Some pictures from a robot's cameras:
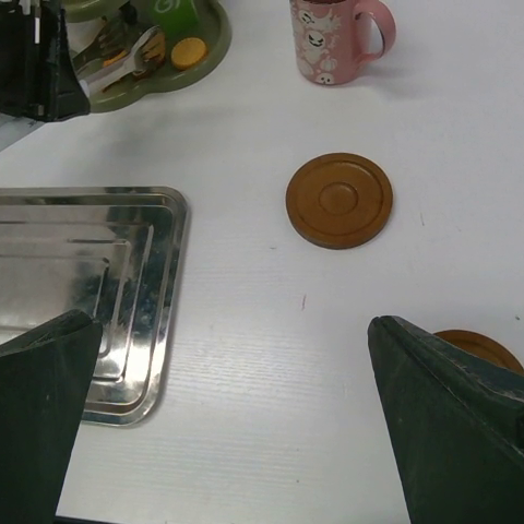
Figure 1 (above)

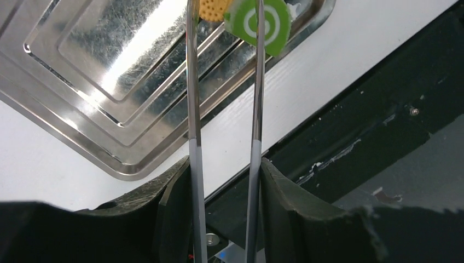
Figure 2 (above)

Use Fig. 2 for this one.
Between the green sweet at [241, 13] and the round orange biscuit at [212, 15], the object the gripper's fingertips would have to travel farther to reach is the round orange biscuit.
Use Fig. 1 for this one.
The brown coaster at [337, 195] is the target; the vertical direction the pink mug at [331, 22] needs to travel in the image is down.
